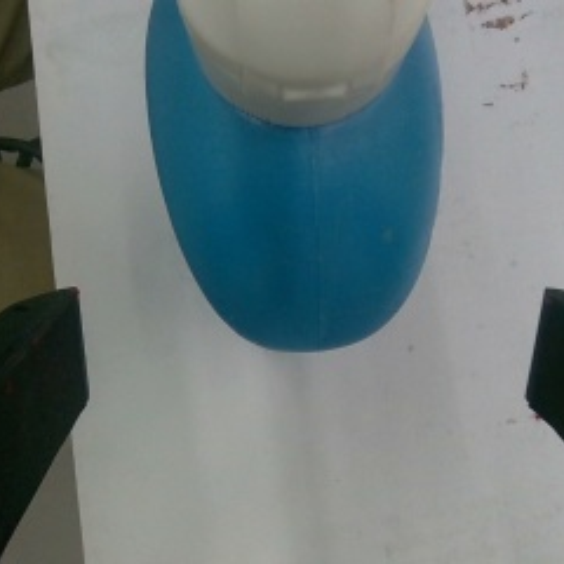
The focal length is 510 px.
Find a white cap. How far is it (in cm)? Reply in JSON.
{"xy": [301, 57], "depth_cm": 6.0}
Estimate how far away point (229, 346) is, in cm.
24.4
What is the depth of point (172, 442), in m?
0.240
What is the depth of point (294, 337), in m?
0.096
